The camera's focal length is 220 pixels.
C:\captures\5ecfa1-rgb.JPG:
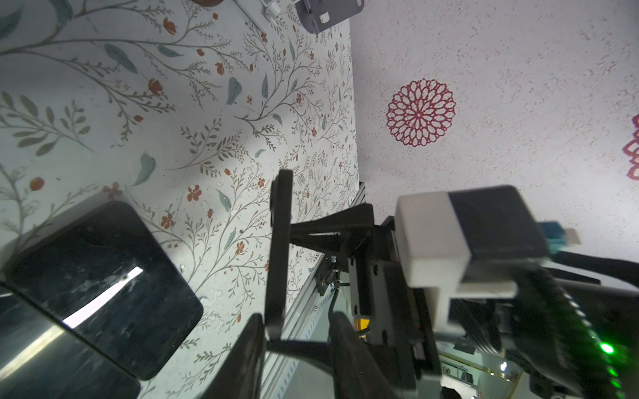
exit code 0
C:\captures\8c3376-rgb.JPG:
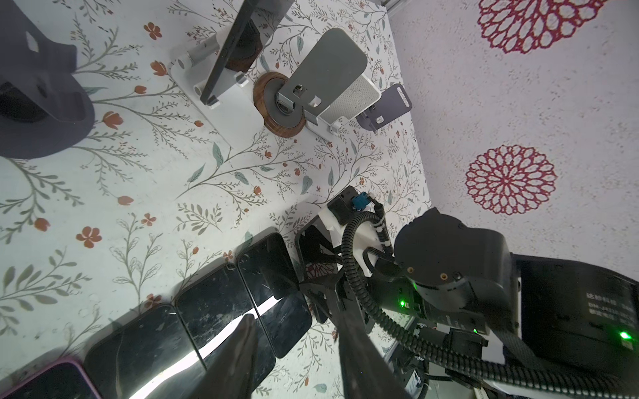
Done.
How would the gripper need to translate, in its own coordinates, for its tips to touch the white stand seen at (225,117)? left by 9.2 cm, up by 4.6 cm, forward by 23.5 cm
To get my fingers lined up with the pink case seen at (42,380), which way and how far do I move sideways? left by 19.4 cm
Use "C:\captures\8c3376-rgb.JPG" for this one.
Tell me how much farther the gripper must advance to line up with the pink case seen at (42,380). 3.3 cm
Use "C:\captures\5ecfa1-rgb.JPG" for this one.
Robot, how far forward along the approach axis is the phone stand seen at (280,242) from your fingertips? 0.9 cm
